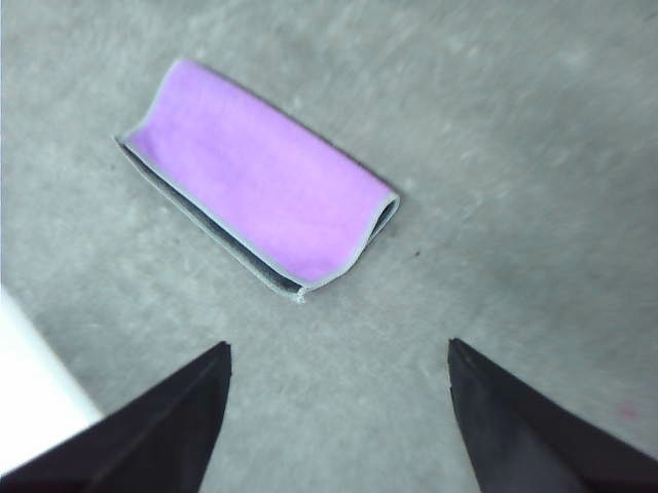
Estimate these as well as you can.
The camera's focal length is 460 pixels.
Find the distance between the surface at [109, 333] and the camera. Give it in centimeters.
about 39.3 cm
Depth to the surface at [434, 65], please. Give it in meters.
about 0.373 m
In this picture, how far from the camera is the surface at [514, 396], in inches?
about 3.7 in
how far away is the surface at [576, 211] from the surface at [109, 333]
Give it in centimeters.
about 37.4 cm
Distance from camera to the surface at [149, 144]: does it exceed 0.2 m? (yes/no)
yes
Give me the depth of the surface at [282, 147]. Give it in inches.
about 15.0 in
